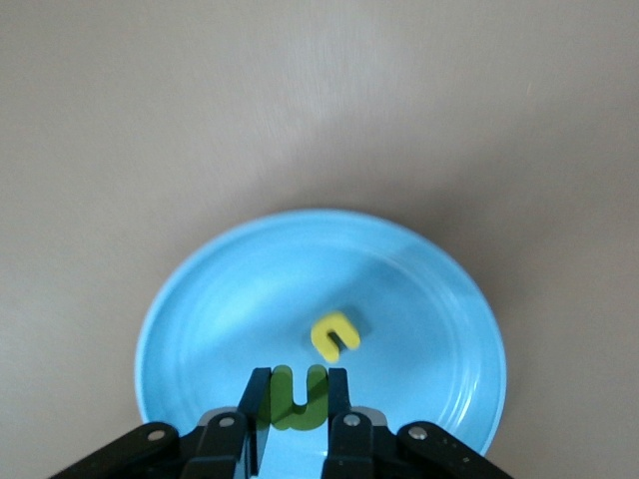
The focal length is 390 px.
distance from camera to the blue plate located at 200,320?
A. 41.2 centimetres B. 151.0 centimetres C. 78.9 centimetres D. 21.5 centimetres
D
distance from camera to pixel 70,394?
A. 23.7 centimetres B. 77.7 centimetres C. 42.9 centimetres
A
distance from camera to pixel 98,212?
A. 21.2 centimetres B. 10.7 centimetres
A
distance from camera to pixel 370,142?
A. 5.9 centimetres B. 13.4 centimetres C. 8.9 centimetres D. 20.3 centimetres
D
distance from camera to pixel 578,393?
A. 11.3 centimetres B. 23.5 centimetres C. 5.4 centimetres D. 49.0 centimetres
B
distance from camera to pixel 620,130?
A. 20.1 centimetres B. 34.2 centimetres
A
